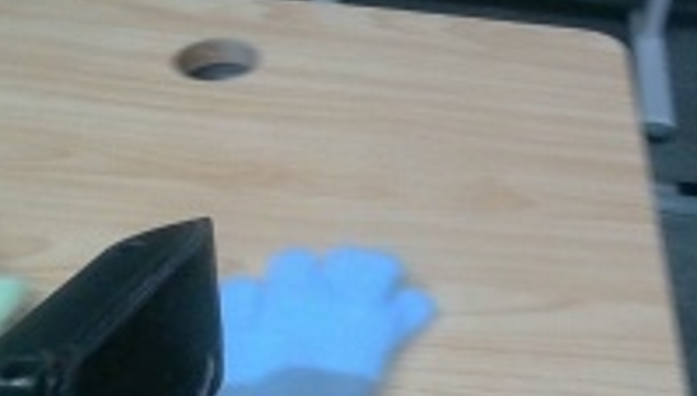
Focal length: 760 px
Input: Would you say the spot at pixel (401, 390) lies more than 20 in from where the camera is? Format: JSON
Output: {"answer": false}
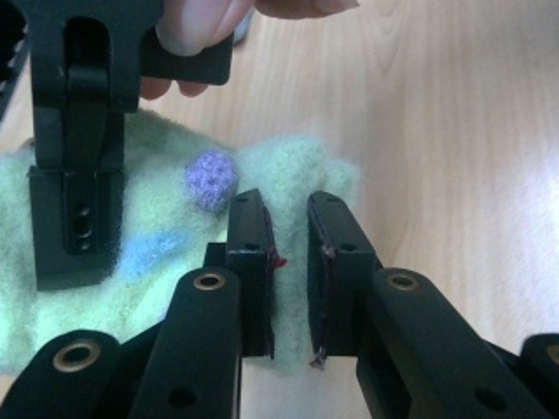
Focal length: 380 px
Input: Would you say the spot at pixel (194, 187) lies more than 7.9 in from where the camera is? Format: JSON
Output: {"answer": false}
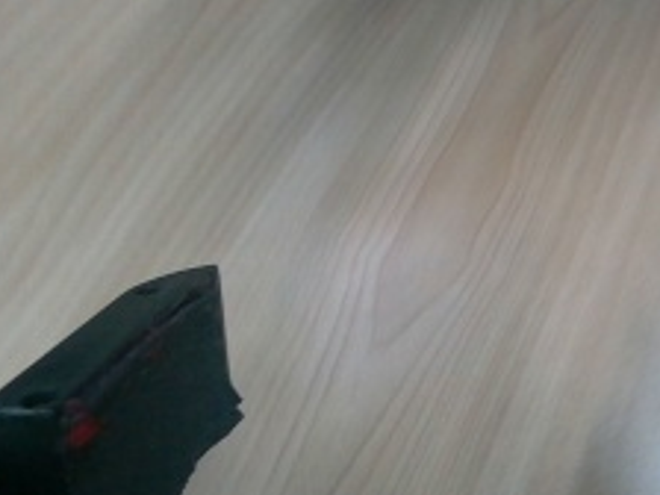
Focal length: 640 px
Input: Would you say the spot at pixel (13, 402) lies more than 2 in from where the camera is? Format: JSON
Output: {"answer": true}
